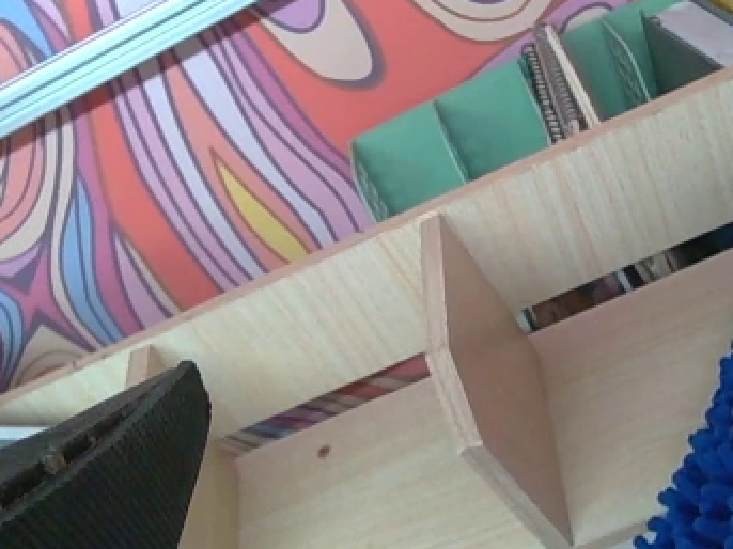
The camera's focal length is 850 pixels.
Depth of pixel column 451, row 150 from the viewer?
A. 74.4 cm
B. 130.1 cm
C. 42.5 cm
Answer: A
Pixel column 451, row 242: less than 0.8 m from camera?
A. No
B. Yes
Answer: B
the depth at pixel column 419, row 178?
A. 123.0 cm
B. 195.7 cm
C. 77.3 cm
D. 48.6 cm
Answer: C
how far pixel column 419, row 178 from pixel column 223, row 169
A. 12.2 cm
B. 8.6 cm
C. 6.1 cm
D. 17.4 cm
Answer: D
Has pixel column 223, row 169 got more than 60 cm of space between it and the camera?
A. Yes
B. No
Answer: A
